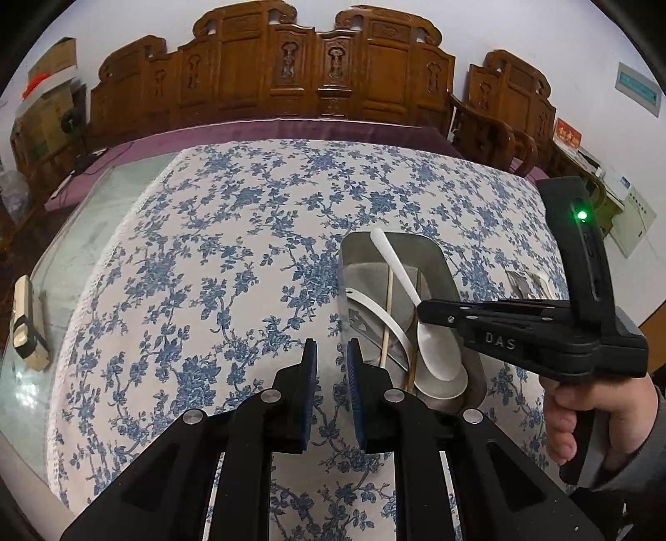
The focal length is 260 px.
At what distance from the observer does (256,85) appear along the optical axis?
91.1 centimetres

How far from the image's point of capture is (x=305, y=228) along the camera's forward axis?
0.366 metres

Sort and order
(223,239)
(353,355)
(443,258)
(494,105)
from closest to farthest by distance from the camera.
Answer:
(353,355) → (443,258) → (223,239) → (494,105)

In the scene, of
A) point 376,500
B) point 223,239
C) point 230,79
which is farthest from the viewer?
point 230,79

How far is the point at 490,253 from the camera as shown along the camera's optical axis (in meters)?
0.369

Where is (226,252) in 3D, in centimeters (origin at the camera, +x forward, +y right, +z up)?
(32.8, -14.5, 4.2)

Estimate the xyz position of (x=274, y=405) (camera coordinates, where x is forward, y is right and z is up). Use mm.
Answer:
(77, -19, -41)

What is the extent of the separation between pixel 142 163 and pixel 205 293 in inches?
21.55

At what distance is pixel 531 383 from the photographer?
238mm

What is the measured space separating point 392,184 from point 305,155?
20.3cm

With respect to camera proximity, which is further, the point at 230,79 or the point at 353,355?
the point at 230,79

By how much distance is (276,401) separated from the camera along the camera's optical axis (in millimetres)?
79

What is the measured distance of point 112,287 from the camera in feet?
0.895

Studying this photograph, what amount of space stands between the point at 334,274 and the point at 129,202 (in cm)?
46.7

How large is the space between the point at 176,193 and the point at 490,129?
1031 mm

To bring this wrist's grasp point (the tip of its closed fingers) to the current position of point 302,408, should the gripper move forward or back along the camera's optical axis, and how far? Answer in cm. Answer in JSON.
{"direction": "back", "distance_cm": 5.2}

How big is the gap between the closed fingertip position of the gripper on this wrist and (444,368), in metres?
0.136

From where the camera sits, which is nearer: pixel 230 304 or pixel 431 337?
pixel 431 337

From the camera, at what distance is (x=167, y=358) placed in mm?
231

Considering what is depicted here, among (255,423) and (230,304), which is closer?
(255,423)

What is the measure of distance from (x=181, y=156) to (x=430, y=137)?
1.024 meters

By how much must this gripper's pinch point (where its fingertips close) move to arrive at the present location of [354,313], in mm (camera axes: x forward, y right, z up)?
(154, 25, 1)

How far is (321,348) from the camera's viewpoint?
258 mm

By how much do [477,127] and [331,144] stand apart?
0.705m

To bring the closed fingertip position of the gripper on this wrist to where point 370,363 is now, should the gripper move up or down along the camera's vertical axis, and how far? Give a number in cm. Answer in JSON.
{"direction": "down", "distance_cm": 4.6}

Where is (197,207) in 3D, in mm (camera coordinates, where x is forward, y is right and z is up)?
(385, -233, 130)

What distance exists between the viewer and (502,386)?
23.8 centimetres
